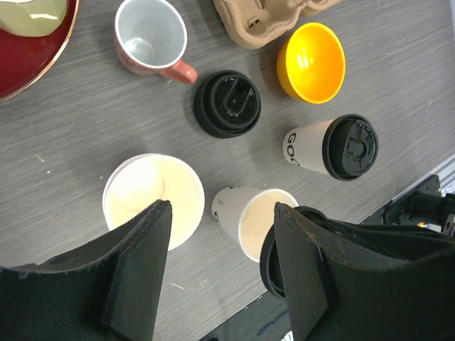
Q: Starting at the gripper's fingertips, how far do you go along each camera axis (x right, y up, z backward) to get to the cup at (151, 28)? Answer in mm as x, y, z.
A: (-84, 181, -166)
